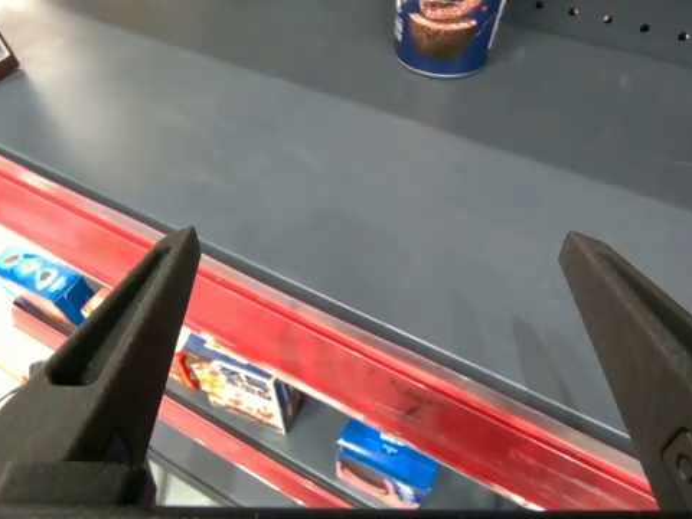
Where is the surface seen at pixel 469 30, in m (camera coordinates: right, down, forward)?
(0.080, -0.148, 0.306)

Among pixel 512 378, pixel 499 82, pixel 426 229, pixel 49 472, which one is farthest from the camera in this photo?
pixel 499 82

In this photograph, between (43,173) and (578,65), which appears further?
(578,65)

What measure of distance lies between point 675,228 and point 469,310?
135 millimetres

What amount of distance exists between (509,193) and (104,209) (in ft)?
0.744

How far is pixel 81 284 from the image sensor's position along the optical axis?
0.617 m

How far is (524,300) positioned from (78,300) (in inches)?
23.00

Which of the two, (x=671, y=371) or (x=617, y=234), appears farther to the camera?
(x=617, y=234)

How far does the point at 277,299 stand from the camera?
9.20 inches

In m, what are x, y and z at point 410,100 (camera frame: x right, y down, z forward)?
(0.043, -0.108, 0.319)

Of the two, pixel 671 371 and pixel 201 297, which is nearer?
pixel 671 371

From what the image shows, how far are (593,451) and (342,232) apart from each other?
0.494 feet

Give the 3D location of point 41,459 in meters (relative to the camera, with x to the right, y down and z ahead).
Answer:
(-0.041, 0.027, 0.064)

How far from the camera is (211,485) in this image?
0.818 m

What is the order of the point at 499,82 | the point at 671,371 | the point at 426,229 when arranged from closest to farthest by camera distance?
1. the point at 671,371
2. the point at 426,229
3. the point at 499,82

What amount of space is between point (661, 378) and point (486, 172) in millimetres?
213

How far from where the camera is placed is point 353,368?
0.224 m

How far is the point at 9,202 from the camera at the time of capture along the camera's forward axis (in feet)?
0.935

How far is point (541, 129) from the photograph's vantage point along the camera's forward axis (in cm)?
30.6

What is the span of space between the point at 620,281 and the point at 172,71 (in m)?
0.322

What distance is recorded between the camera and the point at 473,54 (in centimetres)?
32.1

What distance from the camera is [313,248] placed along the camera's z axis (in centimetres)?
24.6

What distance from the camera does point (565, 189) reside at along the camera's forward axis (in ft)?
0.905
